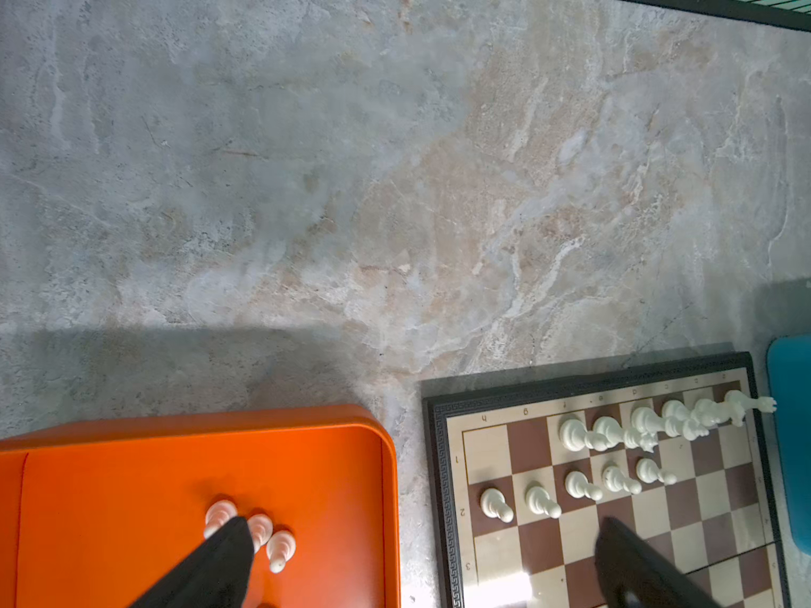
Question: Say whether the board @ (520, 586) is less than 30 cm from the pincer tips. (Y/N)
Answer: Y

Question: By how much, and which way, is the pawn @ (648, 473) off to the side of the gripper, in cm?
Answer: right: 16.4 cm

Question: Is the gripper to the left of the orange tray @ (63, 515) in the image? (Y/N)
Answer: N

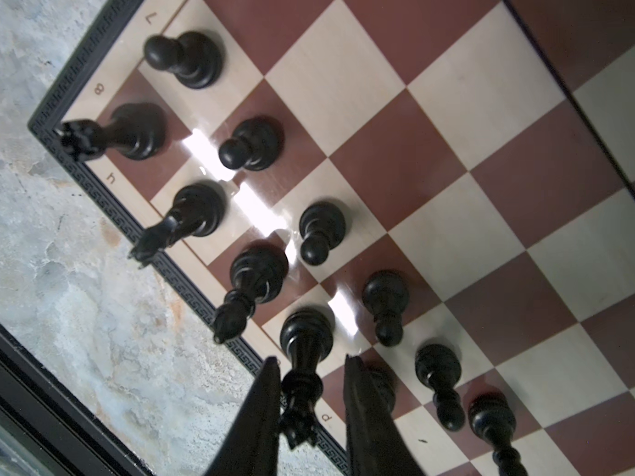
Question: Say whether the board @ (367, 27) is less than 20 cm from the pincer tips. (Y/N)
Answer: Y

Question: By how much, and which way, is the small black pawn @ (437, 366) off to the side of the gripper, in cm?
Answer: right: 4.5 cm

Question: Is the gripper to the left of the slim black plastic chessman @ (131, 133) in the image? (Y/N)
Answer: N

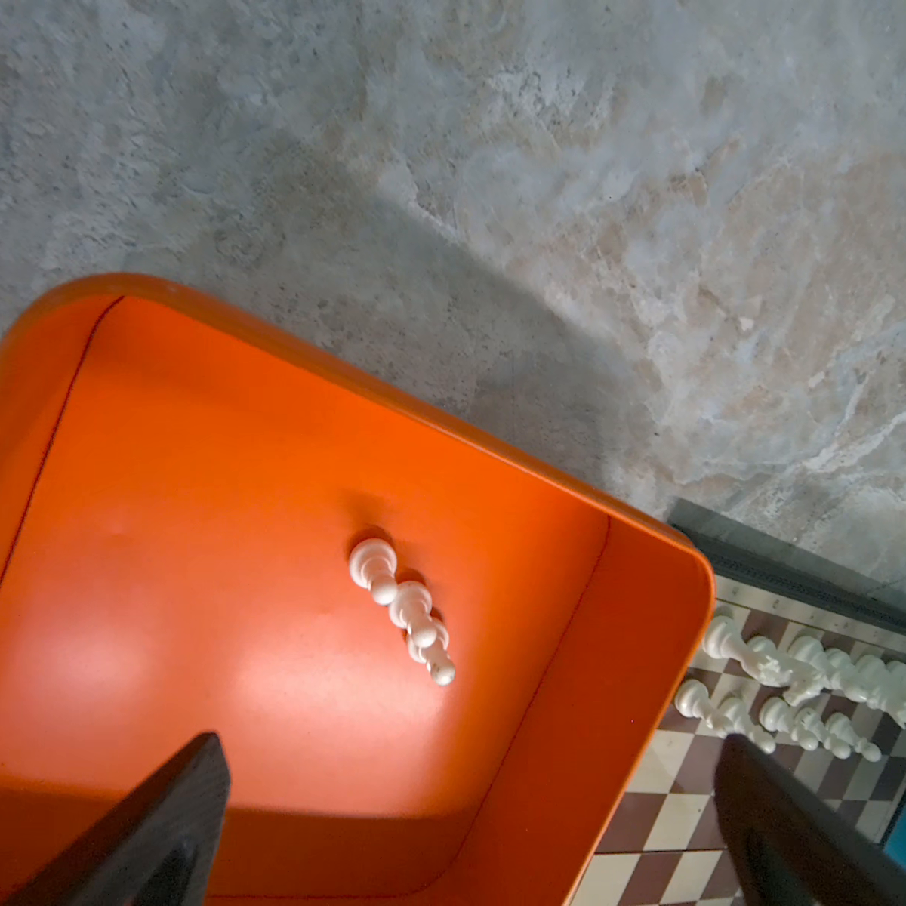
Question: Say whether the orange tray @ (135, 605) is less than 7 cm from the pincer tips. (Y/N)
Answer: N

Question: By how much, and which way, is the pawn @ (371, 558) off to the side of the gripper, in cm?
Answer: left: 3.0 cm

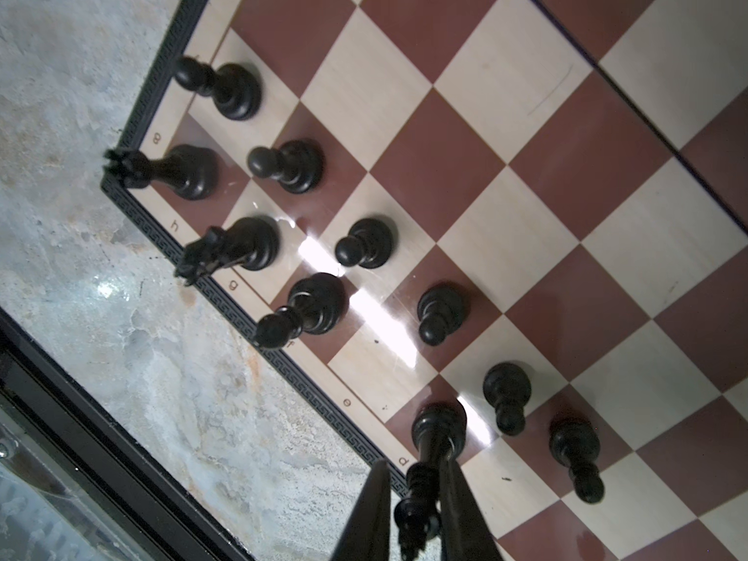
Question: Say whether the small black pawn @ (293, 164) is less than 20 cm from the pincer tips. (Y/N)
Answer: Y

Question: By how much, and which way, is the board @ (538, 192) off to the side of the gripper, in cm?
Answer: right: 3.9 cm

